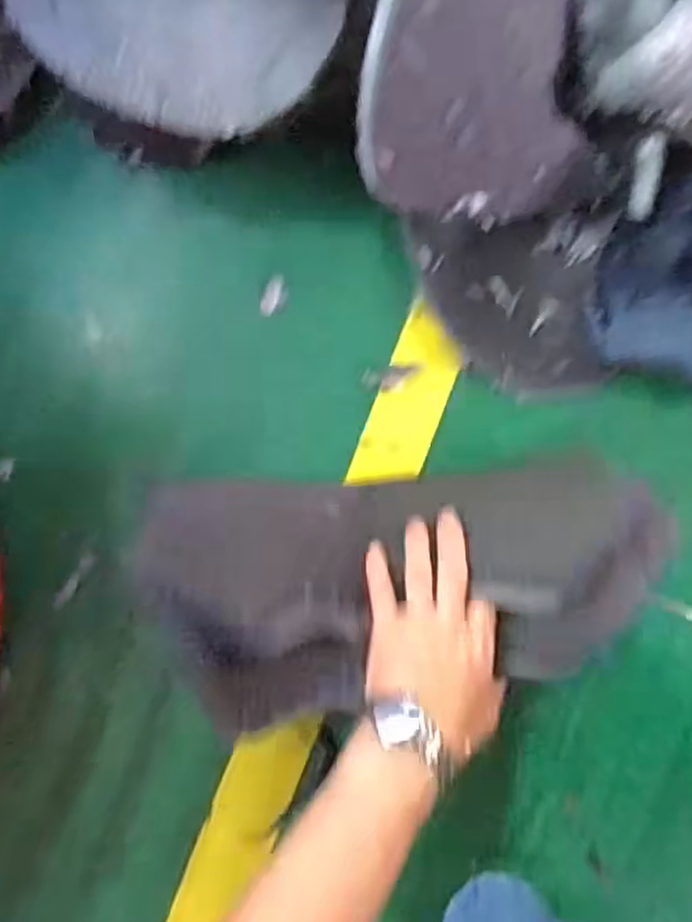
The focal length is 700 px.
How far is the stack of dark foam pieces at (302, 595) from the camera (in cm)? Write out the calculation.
Edge pixels: (132, 581), (674, 544)
True span: about 34.1 cm
Apparent span = sqrt((674 - 132)^2 + (581 - 544)^2) = 543 px
Distance = focal length * true span / apparent span = 700 * 34.1 / 543 = 44.0 cm
